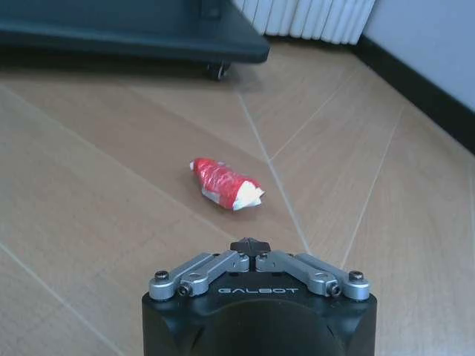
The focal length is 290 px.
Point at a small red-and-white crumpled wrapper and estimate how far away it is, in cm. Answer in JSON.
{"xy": [225, 184], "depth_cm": 32.9}
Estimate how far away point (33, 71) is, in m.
0.477
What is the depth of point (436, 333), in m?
0.292
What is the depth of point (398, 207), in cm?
42.4
